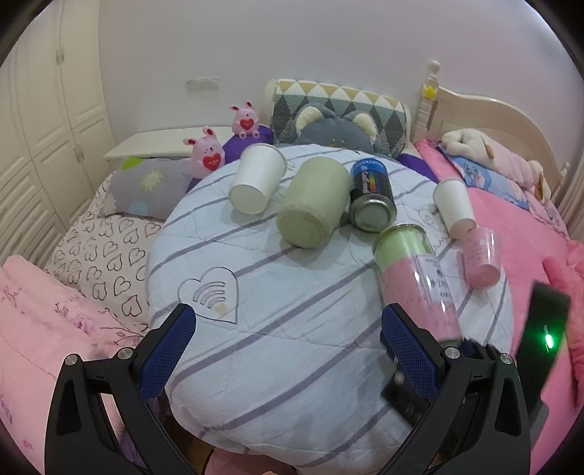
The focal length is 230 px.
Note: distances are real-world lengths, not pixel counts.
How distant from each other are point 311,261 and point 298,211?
59 millimetres

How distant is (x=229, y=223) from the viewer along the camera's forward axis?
0.915 ft

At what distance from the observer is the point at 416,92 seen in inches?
33.92

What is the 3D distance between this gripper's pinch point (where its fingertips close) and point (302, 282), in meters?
0.098

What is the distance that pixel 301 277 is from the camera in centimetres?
23.1

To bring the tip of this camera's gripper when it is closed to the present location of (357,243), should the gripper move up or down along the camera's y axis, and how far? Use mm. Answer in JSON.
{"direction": "up", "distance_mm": 31}

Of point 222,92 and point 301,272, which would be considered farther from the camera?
point 222,92

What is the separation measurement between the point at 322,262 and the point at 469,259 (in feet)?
0.663

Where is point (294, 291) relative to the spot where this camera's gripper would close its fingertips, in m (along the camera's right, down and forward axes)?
(0.008, 0.016, 0.088)

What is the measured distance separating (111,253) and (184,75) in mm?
1081

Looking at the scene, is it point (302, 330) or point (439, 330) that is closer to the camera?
point (439, 330)

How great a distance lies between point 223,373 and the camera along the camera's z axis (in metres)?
0.157

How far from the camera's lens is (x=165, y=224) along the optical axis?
279 mm

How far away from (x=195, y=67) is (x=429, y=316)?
1.484m

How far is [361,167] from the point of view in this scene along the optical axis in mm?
305

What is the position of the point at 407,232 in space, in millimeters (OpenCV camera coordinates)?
(120, -8, 202)

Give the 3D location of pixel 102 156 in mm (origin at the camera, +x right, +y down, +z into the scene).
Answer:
(-1474, -667, 1249)

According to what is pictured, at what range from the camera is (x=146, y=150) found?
103.0 centimetres

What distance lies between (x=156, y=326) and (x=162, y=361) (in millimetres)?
140

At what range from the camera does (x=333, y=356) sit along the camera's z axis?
0.174m

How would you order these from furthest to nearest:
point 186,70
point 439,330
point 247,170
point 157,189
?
point 186,70, point 157,189, point 247,170, point 439,330

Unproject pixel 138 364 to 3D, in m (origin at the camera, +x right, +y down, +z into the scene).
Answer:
(-0.053, 0.044, 0.058)

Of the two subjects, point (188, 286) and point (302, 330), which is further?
point (188, 286)

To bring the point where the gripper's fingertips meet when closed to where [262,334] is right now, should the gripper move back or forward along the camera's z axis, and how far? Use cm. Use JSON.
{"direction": "forward", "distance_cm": 5.5}

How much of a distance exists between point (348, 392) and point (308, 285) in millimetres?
113

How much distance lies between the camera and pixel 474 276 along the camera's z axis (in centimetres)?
21.2

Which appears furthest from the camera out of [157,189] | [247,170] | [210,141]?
[157,189]
